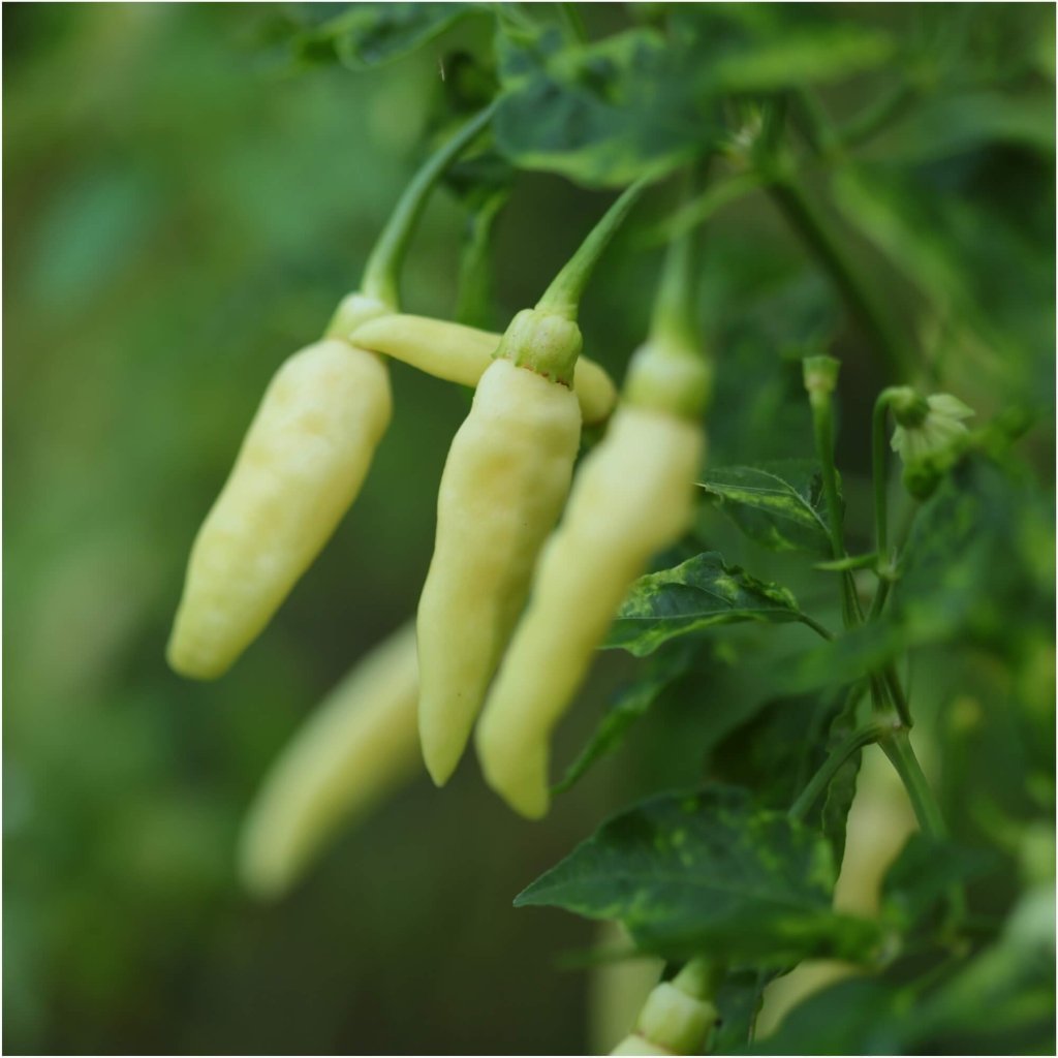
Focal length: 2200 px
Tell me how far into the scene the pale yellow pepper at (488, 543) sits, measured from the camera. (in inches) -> 8.6
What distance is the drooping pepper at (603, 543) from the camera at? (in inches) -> 7.8
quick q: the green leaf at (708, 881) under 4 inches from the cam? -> no
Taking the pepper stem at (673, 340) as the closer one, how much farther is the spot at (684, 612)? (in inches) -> 1.2
